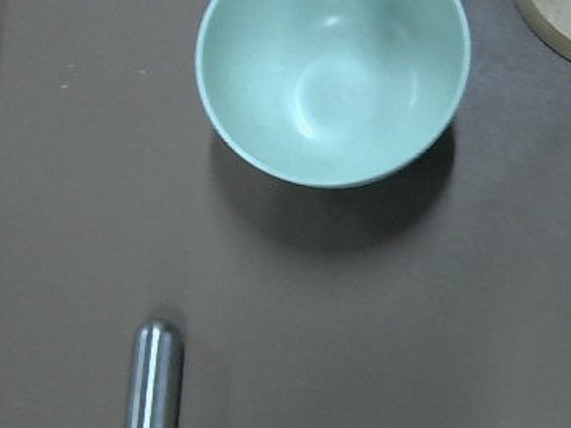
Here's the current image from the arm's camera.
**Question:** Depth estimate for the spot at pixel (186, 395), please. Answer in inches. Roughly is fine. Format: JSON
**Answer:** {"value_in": 16}

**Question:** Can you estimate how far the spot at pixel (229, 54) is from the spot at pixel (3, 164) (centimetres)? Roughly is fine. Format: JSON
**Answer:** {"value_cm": 15}

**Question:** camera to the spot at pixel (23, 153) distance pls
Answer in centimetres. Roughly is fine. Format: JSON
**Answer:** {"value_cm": 45}

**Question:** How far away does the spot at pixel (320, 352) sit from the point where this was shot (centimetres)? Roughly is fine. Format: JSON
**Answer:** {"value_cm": 38}

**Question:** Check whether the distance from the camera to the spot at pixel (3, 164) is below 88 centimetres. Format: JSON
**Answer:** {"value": true}

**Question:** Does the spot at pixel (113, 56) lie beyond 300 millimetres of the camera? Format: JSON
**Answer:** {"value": true}

